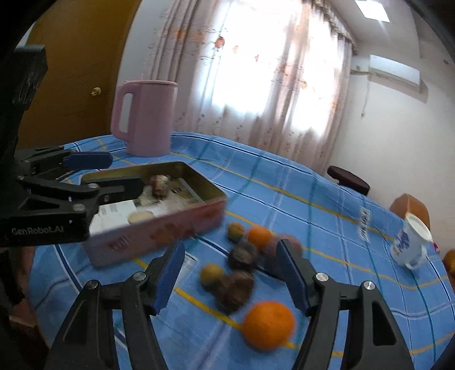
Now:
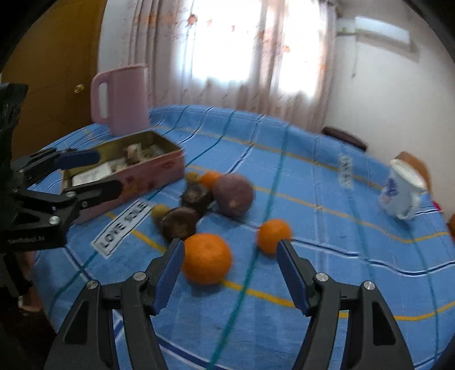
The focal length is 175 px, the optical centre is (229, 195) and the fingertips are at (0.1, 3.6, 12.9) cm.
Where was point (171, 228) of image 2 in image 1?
[231, 295]
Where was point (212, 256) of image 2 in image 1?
[283, 325]
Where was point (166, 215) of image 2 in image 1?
[226, 281]
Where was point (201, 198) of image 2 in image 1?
[254, 259]
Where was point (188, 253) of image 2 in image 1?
[256, 320]
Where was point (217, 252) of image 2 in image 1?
[287, 321]
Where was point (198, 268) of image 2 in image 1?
[263, 334]
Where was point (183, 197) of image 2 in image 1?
[233, 254]
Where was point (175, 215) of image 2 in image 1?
[237, 282]
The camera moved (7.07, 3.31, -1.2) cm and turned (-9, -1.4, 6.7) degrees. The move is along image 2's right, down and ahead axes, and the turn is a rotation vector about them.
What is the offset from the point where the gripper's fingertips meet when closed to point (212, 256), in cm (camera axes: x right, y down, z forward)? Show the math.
Match in image 1: (283, 325)
Lens distortion: too large to triangulate
Estimated depth ≈ 13.1 cm
Right of the camera ≈ -1.3 cm
Down from the camera ≈ 4.8 cm
From the fingertips = (right, down, depth) - fingertips = (-1.3, 4.8, 13.1) - (0.1, 3.6, 12.9) = (-1.4, 1.2, 0.2) cm
If I closed now, would that point be between the fingertips? maybe
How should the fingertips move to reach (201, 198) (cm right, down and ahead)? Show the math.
Match in image 1: (254, 259)
Lens distortion: small
With the camera's turn undone = (254, 259) rotated by (9, 1.4, -6.7) degrees = (263, 226)
Parallax in x = 263 - 201 = 62 px
Pixels from centre = 263 - 229 = 34 px
Depth = (focal length × move right - pixels from centre × move ahead) / parallax = (175 × 7.07 - 34 × (-1.2)) / 62 = (1237.25 - (-40.8)) / 62 = 1278.05 / 62 = 20.6 cm
Right of the camera = (x - centre x) × depth / focal length = (201 - 229) × 20.6 / 175 = -3.3 cm
Down from the camera = (y - centre y) × depth / focal length = (198 - 195) × 20.6 / 175 = 0.4 cm
From the fingertips = (right, down, depth) - fingertips = (-3.3, 0.4, 20.6) - (0.1, 3.6, 12.9) = (-3.4, -3.2, 7.7) cm
If I closed now, would that point be between the fingertips? no
